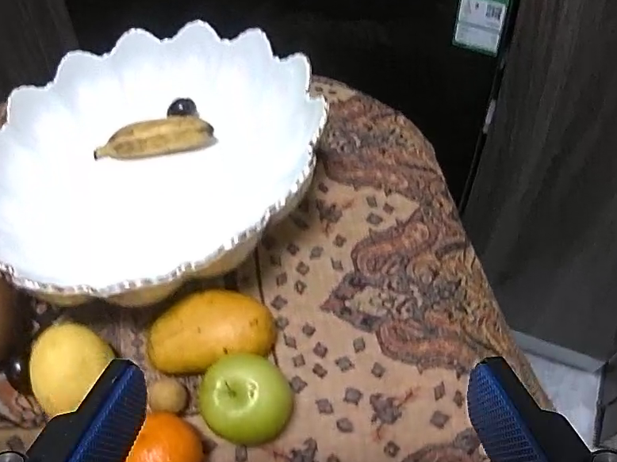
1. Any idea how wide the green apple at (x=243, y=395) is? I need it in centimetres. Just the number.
4.9
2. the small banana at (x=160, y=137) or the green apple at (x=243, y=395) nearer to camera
green apple
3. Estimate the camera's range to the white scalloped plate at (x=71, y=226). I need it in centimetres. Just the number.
35.2
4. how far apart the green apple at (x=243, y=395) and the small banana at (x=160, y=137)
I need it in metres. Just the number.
0.230
